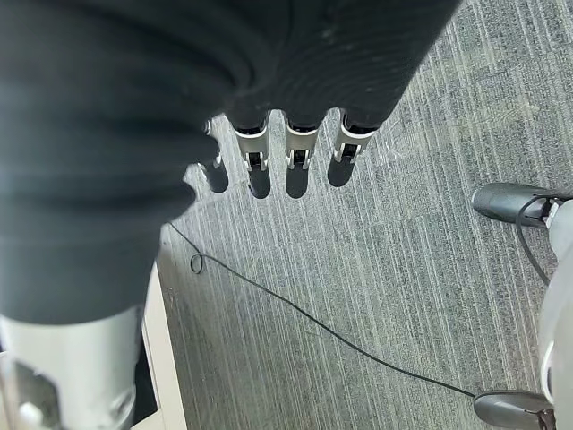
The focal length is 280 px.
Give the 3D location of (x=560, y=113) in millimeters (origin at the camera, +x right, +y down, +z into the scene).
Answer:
(477, -194, 464)

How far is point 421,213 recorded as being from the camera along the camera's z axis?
60.5 centimetres

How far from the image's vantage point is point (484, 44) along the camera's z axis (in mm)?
517

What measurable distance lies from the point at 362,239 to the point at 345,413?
0.462 m

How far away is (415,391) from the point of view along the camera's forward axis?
64.1 centimetres

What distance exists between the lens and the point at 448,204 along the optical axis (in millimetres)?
576

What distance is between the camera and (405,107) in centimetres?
60.5

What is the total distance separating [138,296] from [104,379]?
0.75 inches

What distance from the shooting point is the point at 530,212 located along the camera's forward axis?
47.1cm

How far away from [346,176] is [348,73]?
0.104 metres

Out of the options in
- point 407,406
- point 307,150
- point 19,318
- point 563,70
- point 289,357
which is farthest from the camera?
point 289,357

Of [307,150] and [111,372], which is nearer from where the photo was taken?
[111,372]

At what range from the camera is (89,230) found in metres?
0.051

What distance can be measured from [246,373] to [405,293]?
593 millimetres

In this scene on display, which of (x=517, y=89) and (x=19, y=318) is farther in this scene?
(x=517, y=89)

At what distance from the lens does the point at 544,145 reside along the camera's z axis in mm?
481

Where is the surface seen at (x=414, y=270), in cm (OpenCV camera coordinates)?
(30.9, 8.8, 62.2)

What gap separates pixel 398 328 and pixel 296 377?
346 mm

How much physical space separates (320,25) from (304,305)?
0.783m

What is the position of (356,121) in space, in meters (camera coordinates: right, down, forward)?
(0.031, -0.041, 0.107)

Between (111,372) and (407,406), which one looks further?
(407,406)

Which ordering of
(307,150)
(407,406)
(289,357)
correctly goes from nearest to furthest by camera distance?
(307,150)
(407,406)
(289,357)

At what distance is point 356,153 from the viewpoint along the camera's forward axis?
14.4cm
